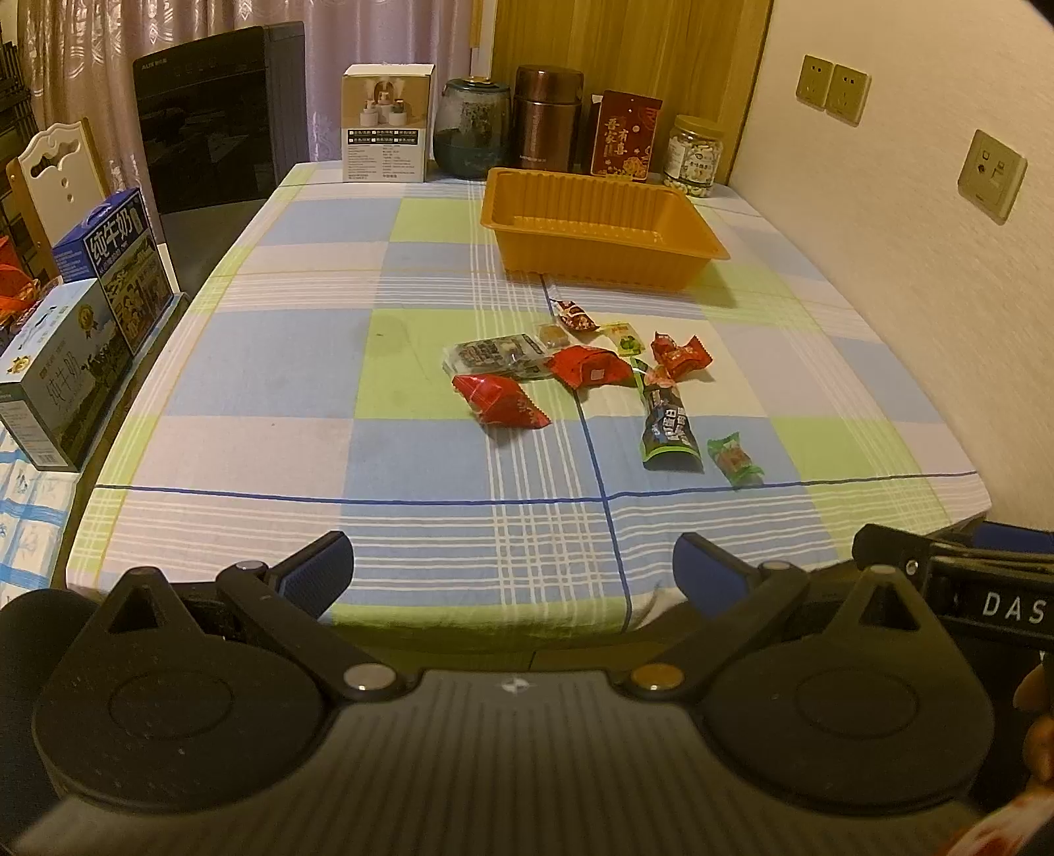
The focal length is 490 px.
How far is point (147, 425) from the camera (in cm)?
32.2
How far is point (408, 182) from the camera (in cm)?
69.9
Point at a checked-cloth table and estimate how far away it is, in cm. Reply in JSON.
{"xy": [277, 422], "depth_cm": 34.3}
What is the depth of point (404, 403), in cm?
37.3
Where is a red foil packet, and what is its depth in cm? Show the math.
Position in the image: (501, 400)
Opposite edges: (499, 427), (503, 376)
Size in the image = sqrt((503 - 499)^2 + (427 - 376)^2) = 51 px
True size ≈ 3.6 cm
Distance = focal length * true size / size in the image = 490 * 3.6 / 51 = 34.6 cm
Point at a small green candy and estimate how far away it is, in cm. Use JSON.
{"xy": [733, 456], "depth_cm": 34.5}
